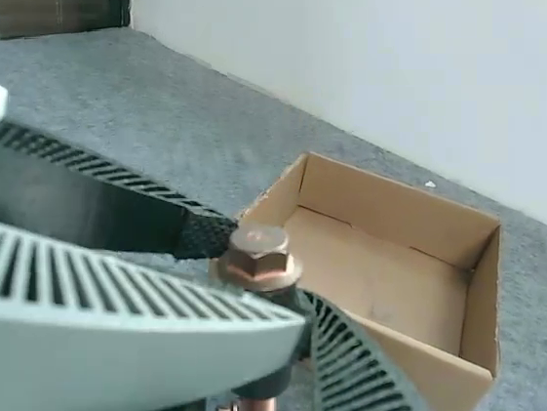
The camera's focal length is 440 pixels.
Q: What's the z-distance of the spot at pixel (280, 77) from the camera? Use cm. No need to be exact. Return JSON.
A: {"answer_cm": 57}
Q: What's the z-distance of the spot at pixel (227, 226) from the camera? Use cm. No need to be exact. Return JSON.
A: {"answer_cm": 11}
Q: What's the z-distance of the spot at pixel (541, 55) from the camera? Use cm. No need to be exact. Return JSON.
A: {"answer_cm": 37}
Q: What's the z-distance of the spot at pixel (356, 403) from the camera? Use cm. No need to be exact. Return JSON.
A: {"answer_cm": 8}
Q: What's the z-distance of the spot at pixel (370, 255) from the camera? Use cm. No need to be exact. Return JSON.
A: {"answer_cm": 34}
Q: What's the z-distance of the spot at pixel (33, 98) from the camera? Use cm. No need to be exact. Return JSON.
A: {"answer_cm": 48}
